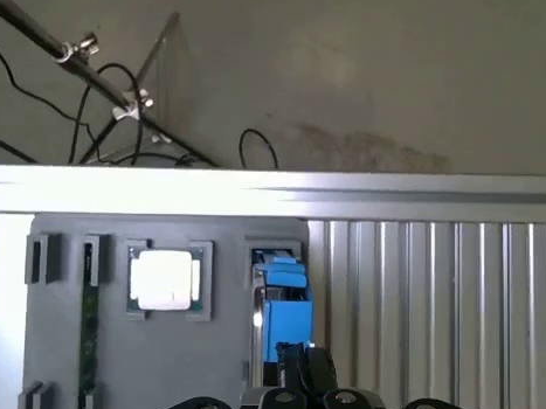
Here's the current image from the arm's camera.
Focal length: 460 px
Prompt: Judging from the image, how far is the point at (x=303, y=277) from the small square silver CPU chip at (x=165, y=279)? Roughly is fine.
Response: 17 cm

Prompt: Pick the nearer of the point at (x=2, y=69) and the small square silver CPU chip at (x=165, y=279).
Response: the small square silver CPU chip at (x=165, y=279)

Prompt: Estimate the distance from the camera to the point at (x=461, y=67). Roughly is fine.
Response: 124 cm

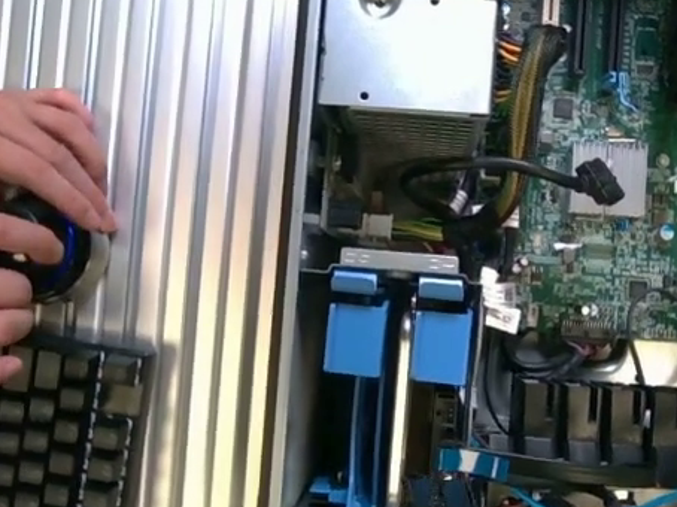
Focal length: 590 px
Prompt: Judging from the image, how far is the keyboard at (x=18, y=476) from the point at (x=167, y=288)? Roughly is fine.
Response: 14 cm

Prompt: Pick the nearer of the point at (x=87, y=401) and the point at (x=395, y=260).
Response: the point at (x=395, y=260)

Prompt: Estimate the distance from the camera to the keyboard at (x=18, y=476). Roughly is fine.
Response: 36 cm

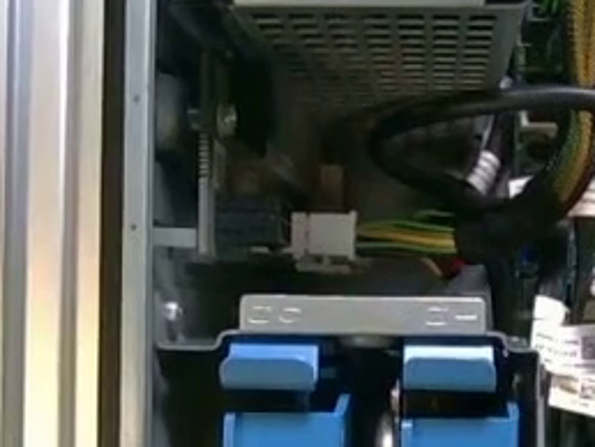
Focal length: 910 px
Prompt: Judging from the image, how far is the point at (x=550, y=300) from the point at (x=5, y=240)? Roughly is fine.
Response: 20 cm

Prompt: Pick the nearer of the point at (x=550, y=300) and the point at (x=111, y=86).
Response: the point at (x=111, y=86)

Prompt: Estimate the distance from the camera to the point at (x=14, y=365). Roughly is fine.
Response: 34 cm

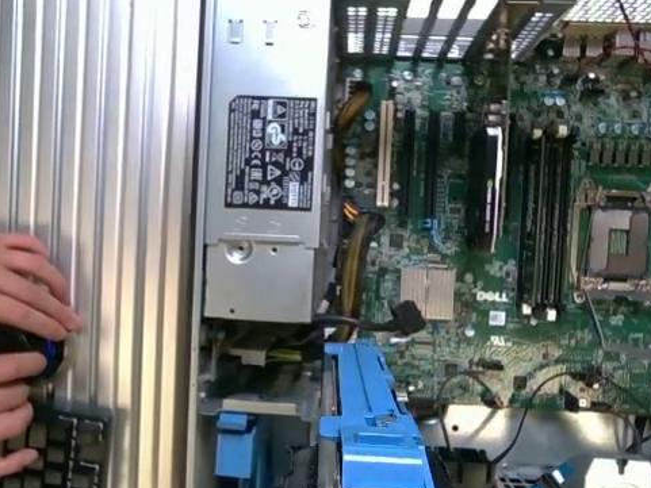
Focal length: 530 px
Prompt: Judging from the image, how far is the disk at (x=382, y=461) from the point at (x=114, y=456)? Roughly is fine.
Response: 46 cm

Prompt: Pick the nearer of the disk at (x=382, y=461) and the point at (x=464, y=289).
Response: the disk at (x=382, y=461)

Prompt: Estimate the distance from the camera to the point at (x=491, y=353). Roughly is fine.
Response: 45 cm

